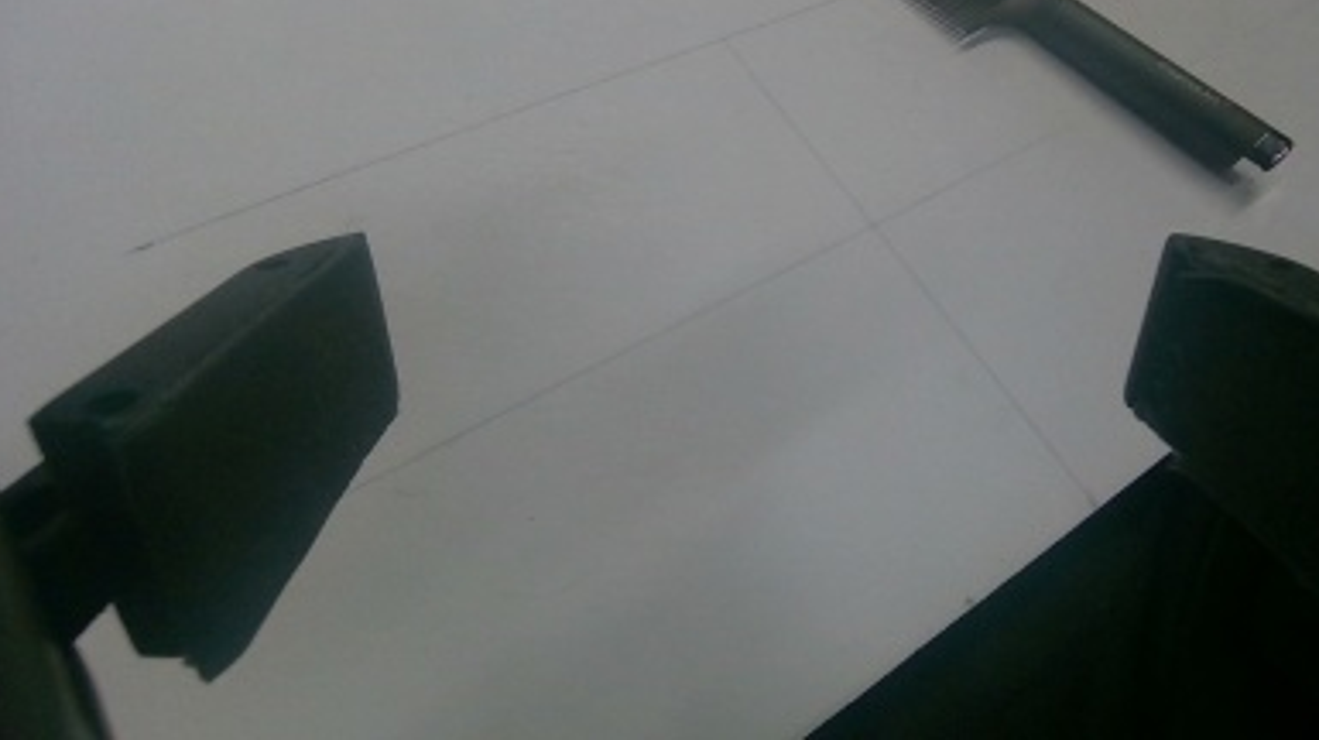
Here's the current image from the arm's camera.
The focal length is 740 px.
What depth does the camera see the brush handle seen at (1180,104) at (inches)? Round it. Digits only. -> 10
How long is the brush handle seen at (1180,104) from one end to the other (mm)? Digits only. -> 104
